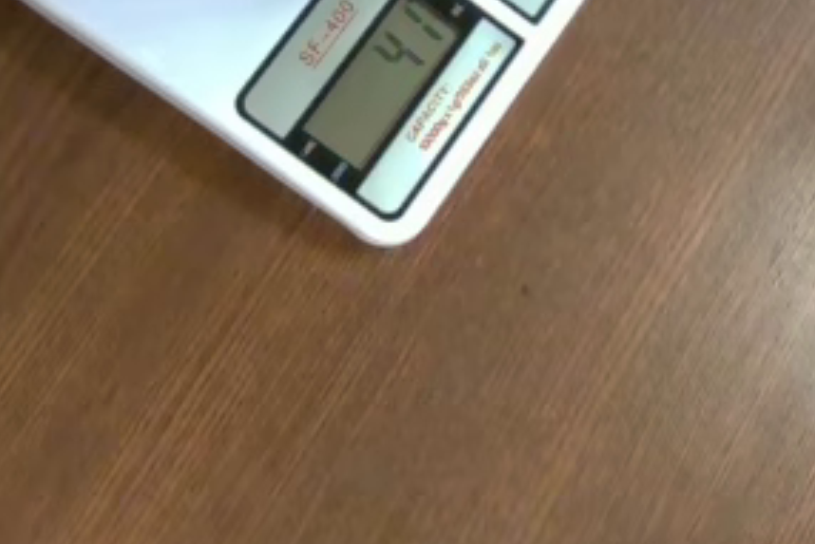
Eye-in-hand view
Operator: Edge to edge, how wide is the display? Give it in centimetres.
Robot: About 2.1 cm.
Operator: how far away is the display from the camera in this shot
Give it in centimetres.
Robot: About 26.4 cm.
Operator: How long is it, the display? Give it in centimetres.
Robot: About 5.0 cm.
